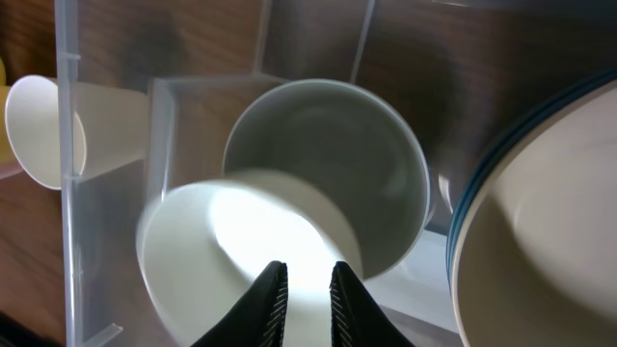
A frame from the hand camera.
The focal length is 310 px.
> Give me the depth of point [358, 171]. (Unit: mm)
213 millimeters.
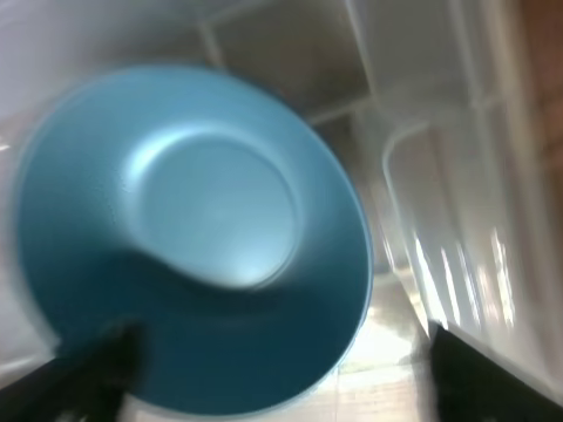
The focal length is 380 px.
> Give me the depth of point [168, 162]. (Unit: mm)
203 millimeters.
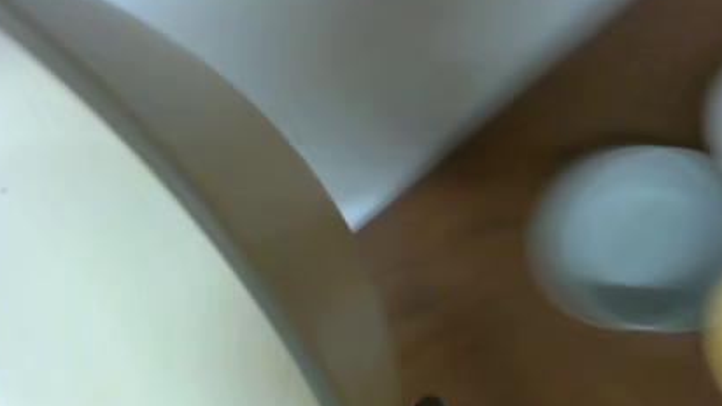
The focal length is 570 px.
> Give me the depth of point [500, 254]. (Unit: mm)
433 millimeters.
